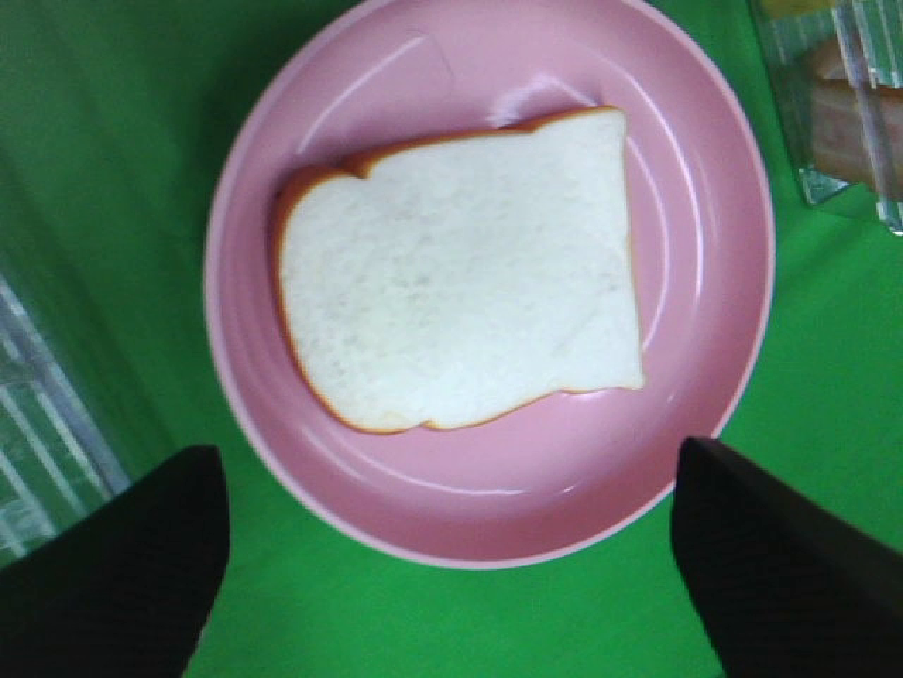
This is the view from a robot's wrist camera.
how far till the fingertips are even with the plate at (525, 488)
Report lengths in inches.

5.3

Robot, how far are your fingertips from the bread at (453, 269), in inches?

4.7

Gripper needs to go left or right to reach the plate at (525, 488)?

right

